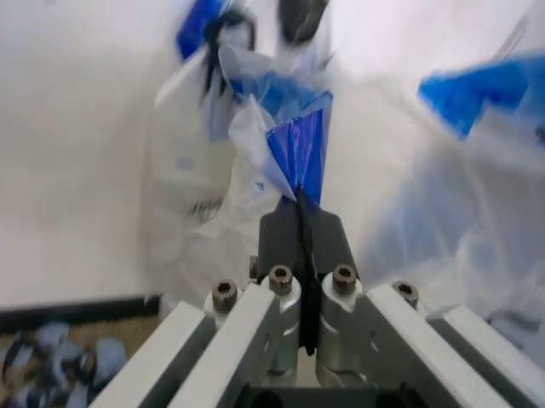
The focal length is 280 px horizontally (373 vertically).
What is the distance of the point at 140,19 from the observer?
29.3cm

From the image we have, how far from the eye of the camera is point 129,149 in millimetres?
365

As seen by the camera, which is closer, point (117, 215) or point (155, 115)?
point (155, 115)

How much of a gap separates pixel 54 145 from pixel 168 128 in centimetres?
14.3

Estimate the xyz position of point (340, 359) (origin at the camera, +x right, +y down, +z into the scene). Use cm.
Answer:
(2.2, 3.7, 8.8)

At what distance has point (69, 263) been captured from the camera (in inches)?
16.75

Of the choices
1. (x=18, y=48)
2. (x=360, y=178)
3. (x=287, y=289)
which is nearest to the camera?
(x=287, y=289)

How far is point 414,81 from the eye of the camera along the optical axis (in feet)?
1.632

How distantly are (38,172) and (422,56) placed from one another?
1.925 ft

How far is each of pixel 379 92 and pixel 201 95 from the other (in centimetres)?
32.0

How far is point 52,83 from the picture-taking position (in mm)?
293

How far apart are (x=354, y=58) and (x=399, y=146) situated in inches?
9.15

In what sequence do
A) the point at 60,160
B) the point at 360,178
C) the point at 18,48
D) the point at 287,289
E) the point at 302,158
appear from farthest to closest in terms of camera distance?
1. the point at 360,178
2. the point at 60,160
3. the point at 18,48
4. the point at 302,158
5. the point at 287,289

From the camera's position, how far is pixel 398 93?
0.499m

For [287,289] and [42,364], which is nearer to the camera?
[287,289]

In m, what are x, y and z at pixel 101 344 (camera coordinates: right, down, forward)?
(-0.308, 0.190, 0.494)

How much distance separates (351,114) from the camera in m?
0.484

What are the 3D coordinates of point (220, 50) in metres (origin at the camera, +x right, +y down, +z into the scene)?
(-0.054, -0.123, 0.293)

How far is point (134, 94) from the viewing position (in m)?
0.331

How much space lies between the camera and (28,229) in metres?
0.372

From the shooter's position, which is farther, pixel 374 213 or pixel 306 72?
pixel 374 213

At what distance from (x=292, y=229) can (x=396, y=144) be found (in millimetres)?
541

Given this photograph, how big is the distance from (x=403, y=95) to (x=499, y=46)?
0.215m
